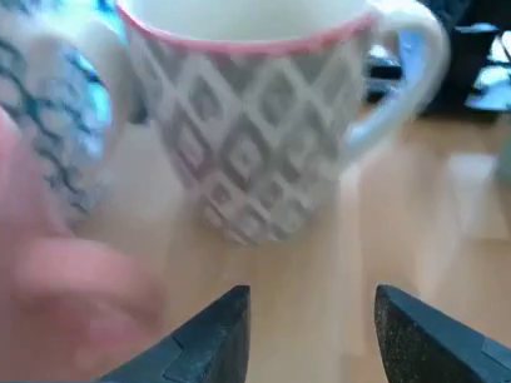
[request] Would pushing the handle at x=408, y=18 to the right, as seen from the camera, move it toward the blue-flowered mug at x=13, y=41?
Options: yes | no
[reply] no
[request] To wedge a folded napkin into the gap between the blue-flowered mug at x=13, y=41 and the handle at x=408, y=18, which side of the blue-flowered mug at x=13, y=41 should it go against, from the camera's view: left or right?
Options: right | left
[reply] right
